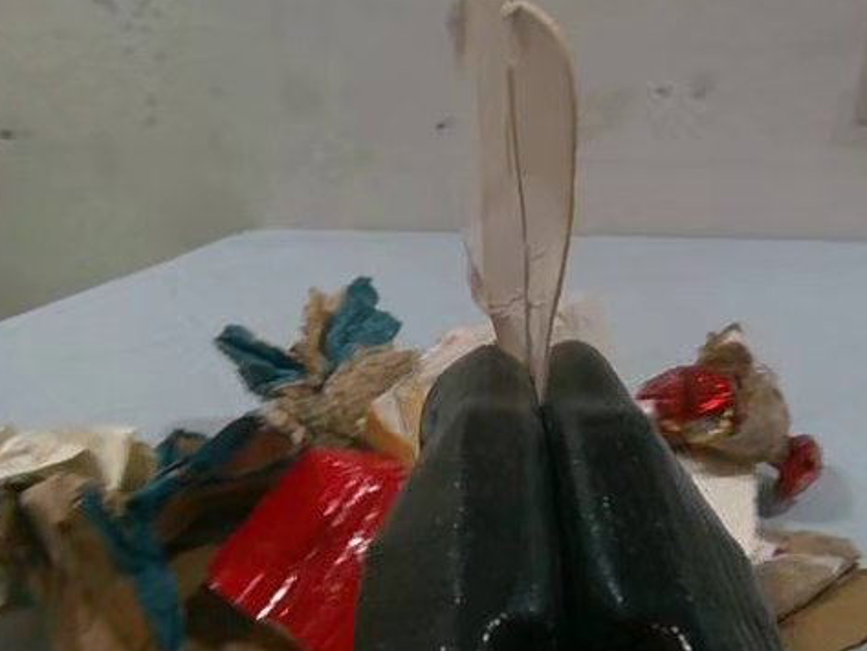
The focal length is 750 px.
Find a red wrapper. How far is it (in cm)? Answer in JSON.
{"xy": [285, 569], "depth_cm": 22.0}
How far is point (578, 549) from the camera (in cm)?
6.2
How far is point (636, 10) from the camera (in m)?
0.80
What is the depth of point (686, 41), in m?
0.80
